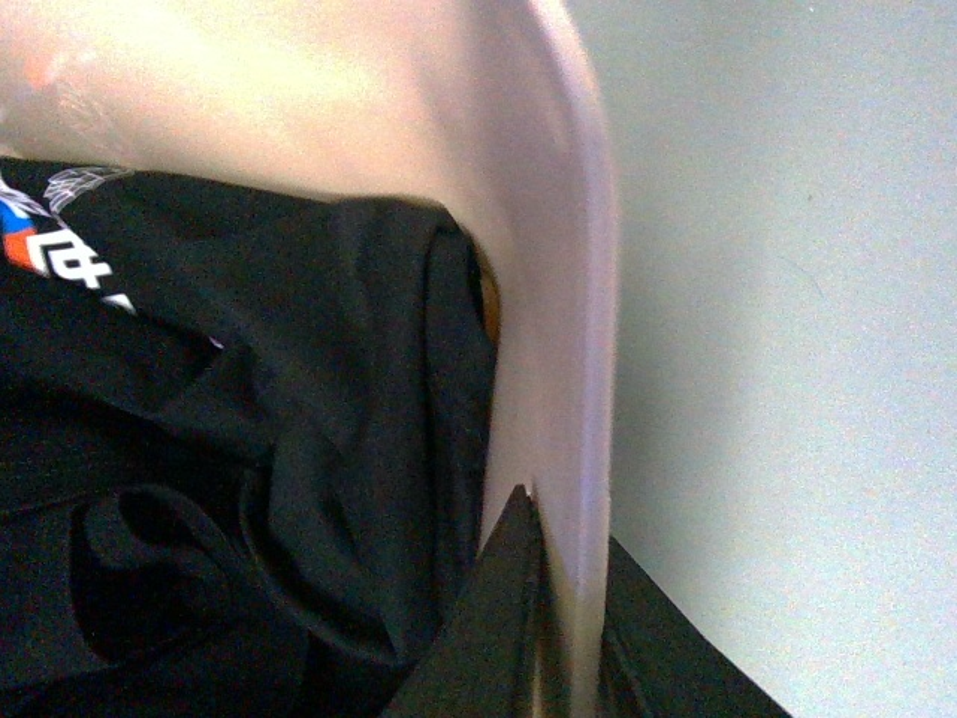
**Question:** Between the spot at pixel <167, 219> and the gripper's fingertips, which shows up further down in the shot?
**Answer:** In the shot, the gripper's fingertips appear further down.

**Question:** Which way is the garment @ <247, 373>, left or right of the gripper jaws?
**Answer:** Confirmed: left.

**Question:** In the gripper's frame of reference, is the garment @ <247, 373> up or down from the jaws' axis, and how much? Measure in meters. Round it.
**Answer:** It's 0.04 metres down.

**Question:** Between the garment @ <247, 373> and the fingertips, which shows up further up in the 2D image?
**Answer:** In the 2D image, the garment @ <247, 373> appears further up.

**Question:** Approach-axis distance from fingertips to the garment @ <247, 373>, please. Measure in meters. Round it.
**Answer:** About 0.11 metres along the axis.

